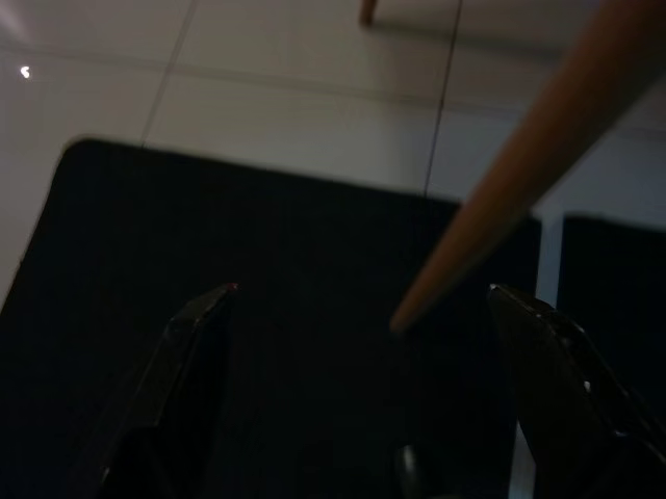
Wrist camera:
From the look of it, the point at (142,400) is 6.6 centimetres from the camera.
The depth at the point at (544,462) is 8.0 centimetres.
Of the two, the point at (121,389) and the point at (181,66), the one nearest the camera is the point at (121,389).
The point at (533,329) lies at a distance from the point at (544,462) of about 2.5 centimetres.
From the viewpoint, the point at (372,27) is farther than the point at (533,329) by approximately 57.2 centimetres.
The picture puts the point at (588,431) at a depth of 6.7 centimetres.
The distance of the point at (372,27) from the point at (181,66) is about 32.5 centimetres.
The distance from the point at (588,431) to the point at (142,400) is 7.2 centimetres.
